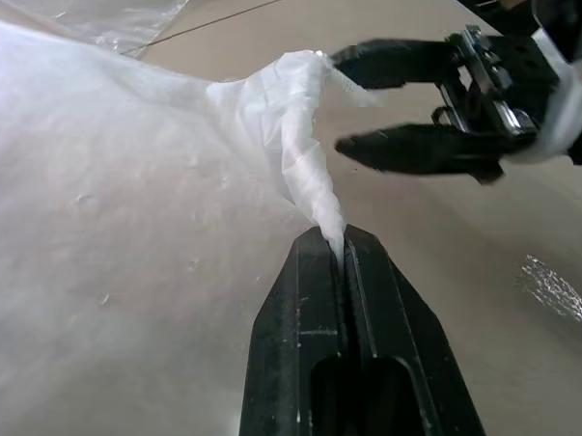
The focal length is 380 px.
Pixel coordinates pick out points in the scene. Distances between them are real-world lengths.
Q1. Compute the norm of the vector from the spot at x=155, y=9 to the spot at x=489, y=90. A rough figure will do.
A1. roughly 23 centimeters

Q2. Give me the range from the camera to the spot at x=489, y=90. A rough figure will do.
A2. roughly 17 centimeters

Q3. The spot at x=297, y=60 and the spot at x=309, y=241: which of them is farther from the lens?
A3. the spot at x=297, y=60

